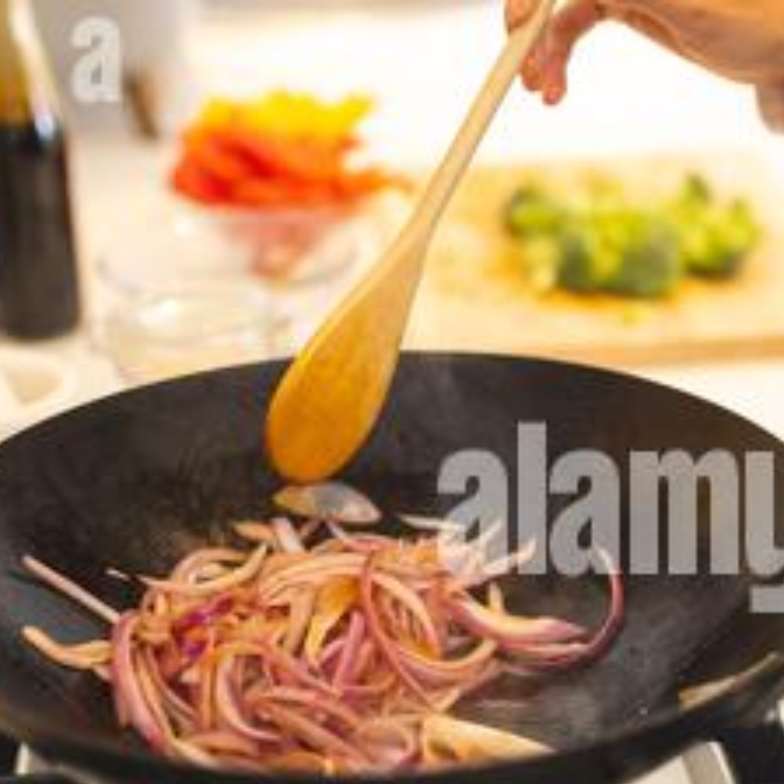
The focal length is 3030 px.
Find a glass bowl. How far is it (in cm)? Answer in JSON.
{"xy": [190, 330], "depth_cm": 144.9}
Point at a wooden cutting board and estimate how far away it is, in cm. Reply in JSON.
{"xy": [645, 330], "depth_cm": 151.5}
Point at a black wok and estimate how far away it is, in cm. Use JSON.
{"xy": [593, 712], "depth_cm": 110.7}
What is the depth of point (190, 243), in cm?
158.9
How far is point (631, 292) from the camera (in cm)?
155.6
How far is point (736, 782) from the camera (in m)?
1.100
